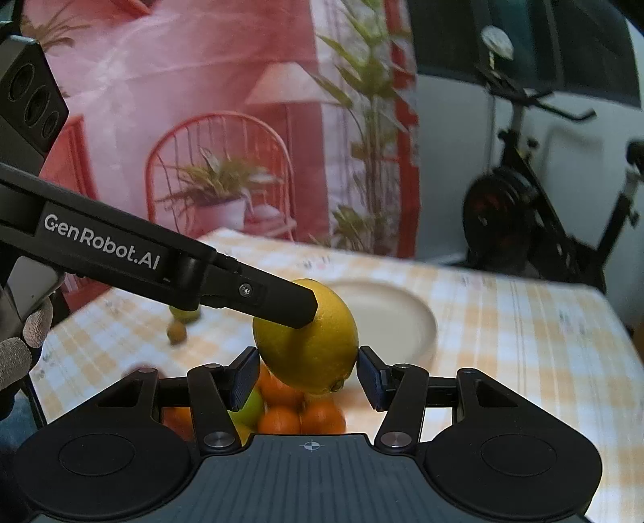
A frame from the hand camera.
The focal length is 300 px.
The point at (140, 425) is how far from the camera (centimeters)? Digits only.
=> 6
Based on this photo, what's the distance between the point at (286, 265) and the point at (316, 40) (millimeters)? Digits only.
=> 681
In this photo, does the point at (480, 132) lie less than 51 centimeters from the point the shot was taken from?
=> nope
